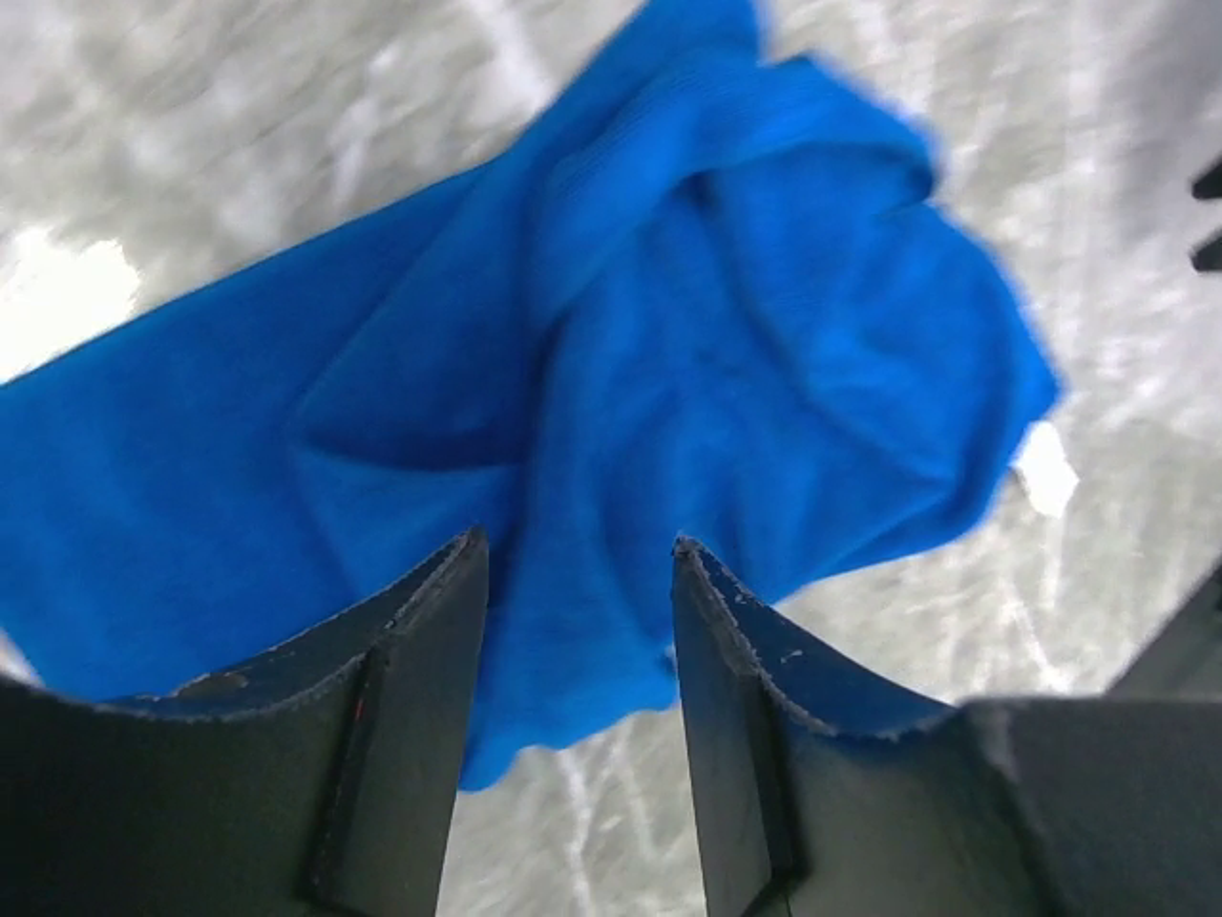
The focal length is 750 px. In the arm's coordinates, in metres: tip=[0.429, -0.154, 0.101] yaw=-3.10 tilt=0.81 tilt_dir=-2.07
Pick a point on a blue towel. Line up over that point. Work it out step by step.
Blue towel: pixel (697, 314)
Where the gripper would land: (481, 486)
Offset right in the picture ≈ 0.069 m
Offset up in the picture ≈ 0.045 m
Picture right, in the arm's axes = (cos(yaw), sin(yaw)) = (cos(-3.10), sin(-3.10)) = (-0.999, -0.042)
Picture up, in the arm's axes = (-sin(yaw), cos(yaw)) = (0.042, -0.999)
Move = offset right × picture right + offset up × picture up = 0.069 × (-0.999, -0.042) + 0.045 × (0.042, -0.999) = (-0.067, -0.048) m
Goal = tip + move = (0.429, -0.154) + (-0.067, -0.048) = (0.362, -0.202) m
Distance to move = √((-0.067)² + (-0.048)²) = 0.082 m
Lined up to begin with (within 0.02 m)? 0.082 ≥ 0.02, so no
